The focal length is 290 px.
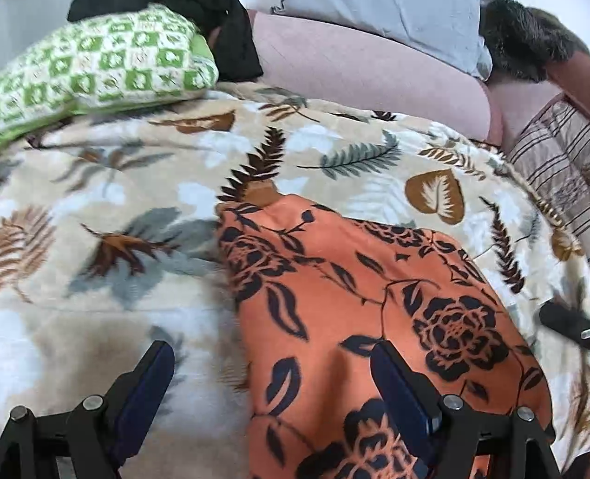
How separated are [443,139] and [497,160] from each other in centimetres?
19.8

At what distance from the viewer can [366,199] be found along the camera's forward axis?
36.1cm

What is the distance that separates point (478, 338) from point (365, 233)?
4.92 inches

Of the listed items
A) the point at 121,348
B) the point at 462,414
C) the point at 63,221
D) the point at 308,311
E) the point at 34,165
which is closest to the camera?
the point at 462,414

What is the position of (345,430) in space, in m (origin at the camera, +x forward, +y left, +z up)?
(0.106, -0.025, -0.084)

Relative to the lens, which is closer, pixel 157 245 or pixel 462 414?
pixel 462 414

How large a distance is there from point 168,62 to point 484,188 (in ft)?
1.982

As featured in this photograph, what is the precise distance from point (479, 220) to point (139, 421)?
19.40 inches

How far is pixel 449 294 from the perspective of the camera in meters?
0.194

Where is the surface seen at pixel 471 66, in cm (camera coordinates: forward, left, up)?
(60.3, -52.7, 52.1)

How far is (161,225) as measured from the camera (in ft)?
0.856

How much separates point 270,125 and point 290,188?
0.549 feet

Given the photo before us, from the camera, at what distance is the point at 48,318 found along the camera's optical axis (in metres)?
0.159

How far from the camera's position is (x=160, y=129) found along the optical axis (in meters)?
0.350

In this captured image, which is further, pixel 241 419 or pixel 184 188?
pixel 184 188

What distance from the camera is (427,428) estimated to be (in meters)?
0.061

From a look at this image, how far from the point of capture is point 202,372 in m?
0.174

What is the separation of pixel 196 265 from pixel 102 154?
0.260m

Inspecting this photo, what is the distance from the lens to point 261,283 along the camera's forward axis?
0.520ft

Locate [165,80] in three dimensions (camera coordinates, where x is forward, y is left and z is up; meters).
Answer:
(0.367, 0.195, 0.259)

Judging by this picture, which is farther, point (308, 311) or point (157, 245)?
point (157, 245)

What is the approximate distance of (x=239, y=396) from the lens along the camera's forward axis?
0.551 ft

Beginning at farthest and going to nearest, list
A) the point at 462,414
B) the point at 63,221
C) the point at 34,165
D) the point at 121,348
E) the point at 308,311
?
the point at 34,165 → the point at 63,221 → the point at 121,348 → the point at 308,311 → the point at 462,414
